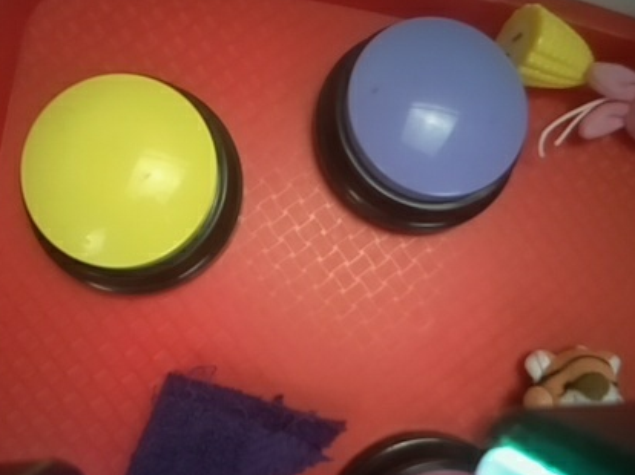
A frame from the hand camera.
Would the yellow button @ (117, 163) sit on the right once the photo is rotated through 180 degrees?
yes
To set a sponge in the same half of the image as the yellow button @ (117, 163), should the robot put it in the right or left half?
left
